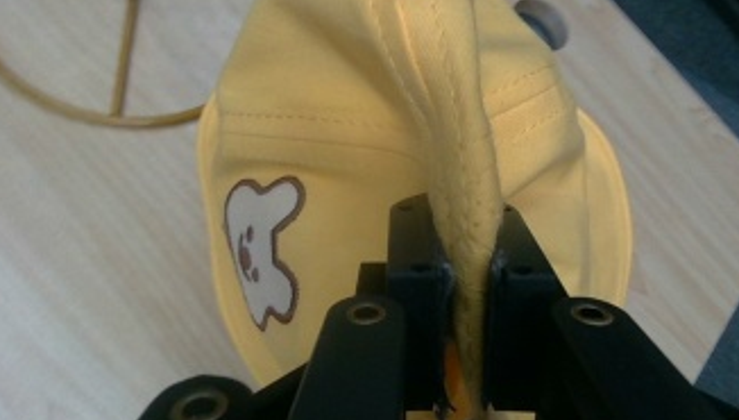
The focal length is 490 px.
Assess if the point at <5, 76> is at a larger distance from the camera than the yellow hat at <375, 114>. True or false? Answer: True.
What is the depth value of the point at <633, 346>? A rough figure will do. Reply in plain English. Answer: I'd say 6cm.
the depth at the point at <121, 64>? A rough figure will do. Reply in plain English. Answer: Approximately 28cm.
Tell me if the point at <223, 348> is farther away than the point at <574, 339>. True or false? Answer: True.
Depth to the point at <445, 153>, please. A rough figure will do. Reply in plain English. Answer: That's 9cm.
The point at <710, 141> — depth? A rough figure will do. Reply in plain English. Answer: About 39cm.
